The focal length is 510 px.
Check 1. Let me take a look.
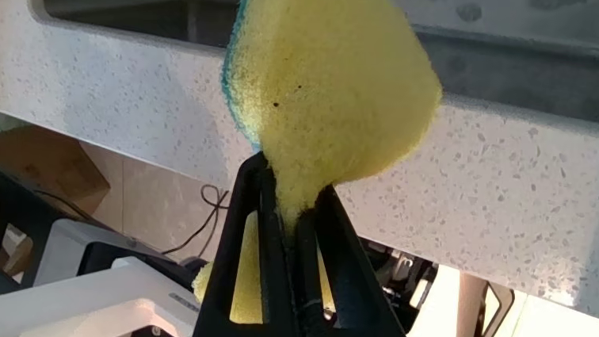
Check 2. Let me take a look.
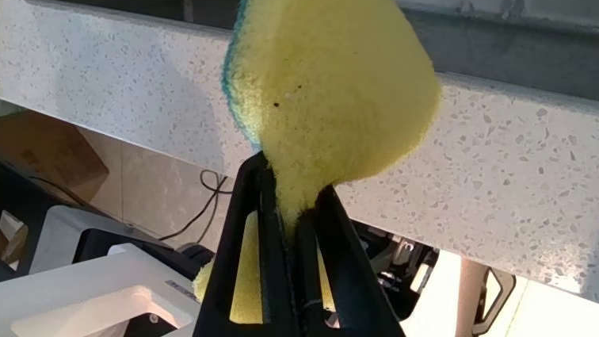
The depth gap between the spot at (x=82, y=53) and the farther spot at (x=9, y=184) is 5 in.
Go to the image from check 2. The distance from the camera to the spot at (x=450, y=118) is 12 in.
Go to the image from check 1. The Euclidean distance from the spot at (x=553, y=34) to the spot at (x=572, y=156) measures 8 in.
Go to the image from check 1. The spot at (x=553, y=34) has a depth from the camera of 18 in.
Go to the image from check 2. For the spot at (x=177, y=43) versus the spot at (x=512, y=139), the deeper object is the spot at (x=177, y=43).
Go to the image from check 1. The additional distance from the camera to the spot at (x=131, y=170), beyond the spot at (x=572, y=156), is 54 in.
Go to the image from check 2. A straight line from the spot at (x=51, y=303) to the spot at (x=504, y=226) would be 12 in long.
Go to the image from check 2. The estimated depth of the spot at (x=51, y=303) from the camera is 13 in.
